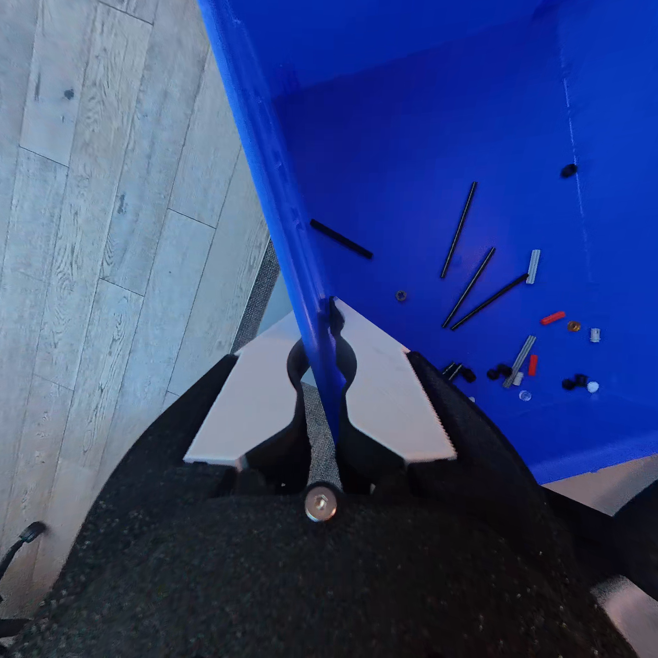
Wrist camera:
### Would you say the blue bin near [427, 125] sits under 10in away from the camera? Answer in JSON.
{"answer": true}

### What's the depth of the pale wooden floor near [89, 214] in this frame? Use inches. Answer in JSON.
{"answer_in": 35.2}

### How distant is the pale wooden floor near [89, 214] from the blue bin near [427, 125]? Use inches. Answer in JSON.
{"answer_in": 44.2}

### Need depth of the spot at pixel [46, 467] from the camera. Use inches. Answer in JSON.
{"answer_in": 43.5}

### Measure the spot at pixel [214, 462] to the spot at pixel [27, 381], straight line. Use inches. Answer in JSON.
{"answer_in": 58.1}

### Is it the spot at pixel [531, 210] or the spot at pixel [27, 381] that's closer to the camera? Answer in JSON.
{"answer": "spot at pixel [531, 210]"}

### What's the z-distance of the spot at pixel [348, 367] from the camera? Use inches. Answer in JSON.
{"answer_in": 4.1}

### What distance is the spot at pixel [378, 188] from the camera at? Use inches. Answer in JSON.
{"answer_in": 7.8}

